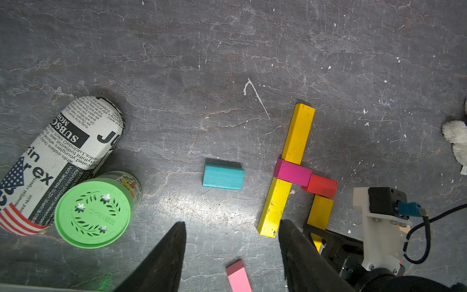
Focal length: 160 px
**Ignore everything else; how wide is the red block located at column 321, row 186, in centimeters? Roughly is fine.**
~3 cm

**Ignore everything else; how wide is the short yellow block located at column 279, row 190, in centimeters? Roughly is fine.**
~3 cm

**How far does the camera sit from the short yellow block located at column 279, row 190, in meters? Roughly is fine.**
~0.26 m

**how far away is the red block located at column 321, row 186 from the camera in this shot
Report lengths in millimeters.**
~284 mm

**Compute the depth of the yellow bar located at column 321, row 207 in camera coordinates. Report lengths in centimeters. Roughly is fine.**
~29 cm

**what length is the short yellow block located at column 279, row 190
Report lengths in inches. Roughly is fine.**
~3 in

